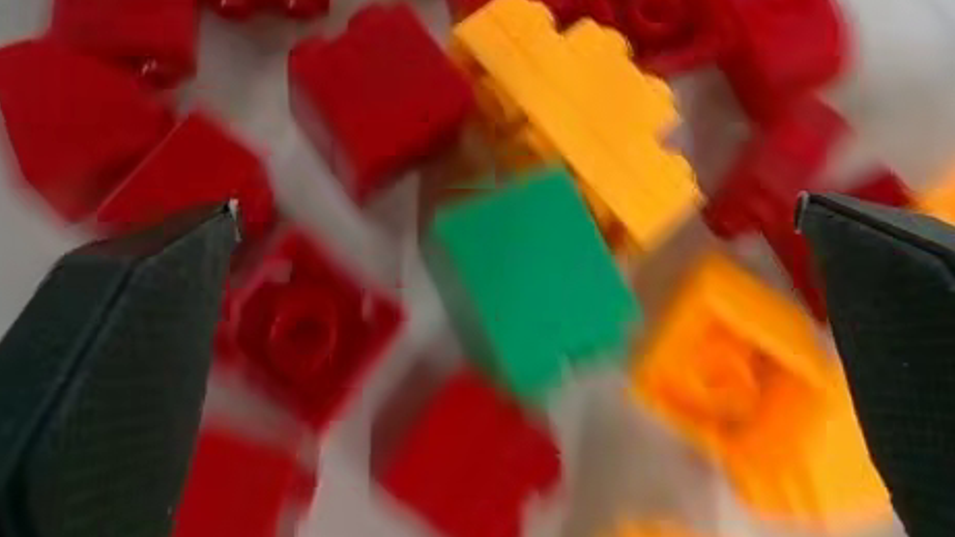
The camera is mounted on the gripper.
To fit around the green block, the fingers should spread 3 cm.
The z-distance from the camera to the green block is 15 cm.
